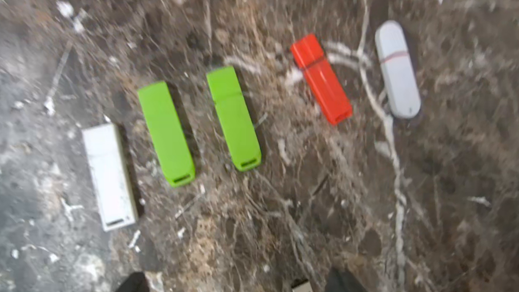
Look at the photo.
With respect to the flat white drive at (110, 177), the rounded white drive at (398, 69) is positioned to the right in the frame.
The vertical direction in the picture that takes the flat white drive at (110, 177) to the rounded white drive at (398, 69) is up.
